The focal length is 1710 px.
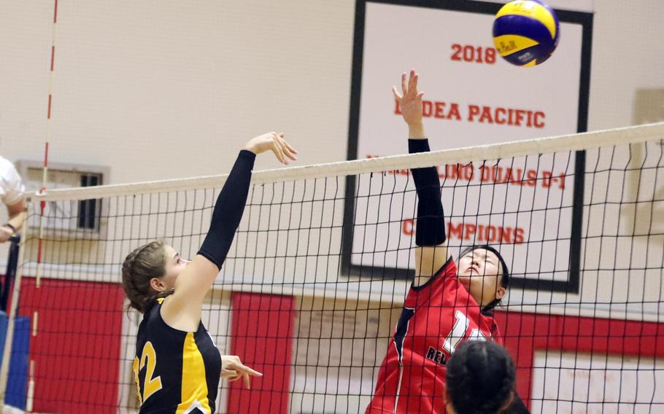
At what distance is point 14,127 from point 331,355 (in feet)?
10.0

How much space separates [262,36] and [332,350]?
2.62m

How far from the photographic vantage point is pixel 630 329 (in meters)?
13.7

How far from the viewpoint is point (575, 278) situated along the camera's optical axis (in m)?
13.9

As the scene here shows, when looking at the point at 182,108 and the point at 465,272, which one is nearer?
the point at 465,272

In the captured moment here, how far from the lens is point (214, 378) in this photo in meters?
5.43

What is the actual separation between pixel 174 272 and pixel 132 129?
7950mm

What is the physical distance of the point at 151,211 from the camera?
13.4m

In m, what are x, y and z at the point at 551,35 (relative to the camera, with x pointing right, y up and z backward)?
(0.97, 0.76, -7.57)

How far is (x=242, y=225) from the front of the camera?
13367mm

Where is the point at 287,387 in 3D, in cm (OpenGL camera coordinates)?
(-33, -136, -1294)

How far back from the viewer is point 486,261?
6.62 meters

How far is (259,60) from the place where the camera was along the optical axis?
13883mm

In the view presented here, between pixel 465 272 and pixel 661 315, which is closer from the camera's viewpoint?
pixel 465 272

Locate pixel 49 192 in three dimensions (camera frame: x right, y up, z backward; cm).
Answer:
(-168, 9, -1020)

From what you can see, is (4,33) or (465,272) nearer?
(465,272)

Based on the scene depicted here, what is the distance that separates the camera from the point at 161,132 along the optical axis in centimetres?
1359

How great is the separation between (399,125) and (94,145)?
247cm

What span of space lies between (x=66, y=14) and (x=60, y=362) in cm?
278

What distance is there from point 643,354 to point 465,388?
9.96m

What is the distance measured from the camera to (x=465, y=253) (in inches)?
267
